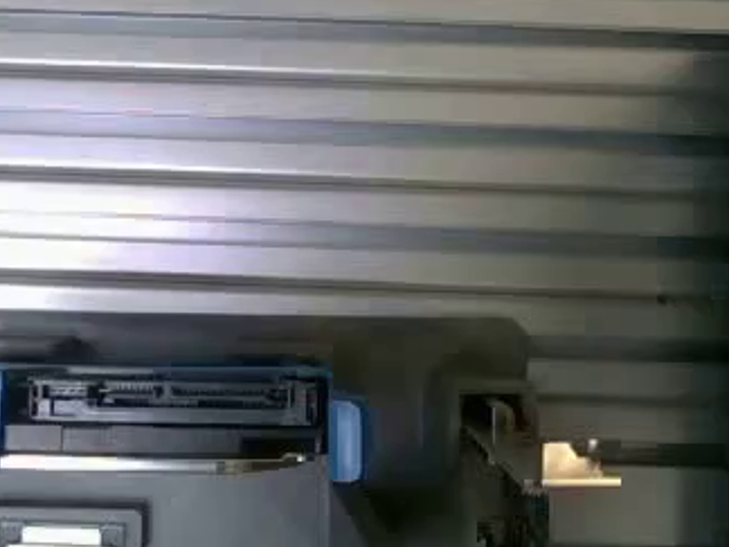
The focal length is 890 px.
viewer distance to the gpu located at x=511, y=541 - 29.2 cm.
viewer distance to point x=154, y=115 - 33.6 cm.
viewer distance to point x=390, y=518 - 33.5 cm.
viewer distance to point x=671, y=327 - 36.0 cm.
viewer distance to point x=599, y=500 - 35.3 cm.
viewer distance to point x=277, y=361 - 33.3 cm.
